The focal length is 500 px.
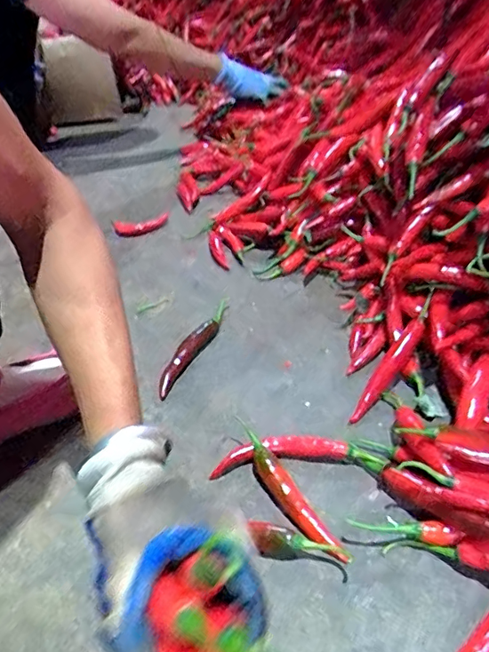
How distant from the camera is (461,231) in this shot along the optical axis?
491 mm

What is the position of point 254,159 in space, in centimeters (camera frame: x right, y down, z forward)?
(1.7, -27.8, 83.5)

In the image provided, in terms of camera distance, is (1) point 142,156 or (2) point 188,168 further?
(1) point 142,156

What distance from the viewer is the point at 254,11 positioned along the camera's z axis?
1.298 meters

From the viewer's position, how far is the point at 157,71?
5.048 feet

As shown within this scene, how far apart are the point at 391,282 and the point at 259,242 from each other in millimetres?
249

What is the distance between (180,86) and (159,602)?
4.831 ft

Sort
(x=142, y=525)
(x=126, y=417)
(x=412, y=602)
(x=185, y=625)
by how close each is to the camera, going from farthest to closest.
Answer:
(x=412, y=602) > (x=126, y=417) > (x=142, y=525) > (x=185, y=625)

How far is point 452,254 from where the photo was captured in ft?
1.691

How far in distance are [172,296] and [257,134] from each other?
43.4cm

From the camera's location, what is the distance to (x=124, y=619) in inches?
9.47

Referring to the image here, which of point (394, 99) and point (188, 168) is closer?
point (394, 99)

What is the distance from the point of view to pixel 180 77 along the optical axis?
1.452 meters

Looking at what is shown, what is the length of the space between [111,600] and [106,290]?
19.7 centimetres

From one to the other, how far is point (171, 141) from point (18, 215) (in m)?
0.915

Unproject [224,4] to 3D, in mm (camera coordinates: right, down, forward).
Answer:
(-58, -926, 1442)

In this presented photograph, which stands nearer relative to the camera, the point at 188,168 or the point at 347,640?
the point at 347,640

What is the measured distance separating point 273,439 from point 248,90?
850mm

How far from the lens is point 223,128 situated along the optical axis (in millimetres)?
1045

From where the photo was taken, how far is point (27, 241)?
35.5 centimetres

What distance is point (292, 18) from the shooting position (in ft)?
3.709

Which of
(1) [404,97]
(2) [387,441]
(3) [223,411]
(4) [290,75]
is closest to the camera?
(2) [387,441]

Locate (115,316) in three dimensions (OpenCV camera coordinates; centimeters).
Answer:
(-9.1, -0.7, 35.4)
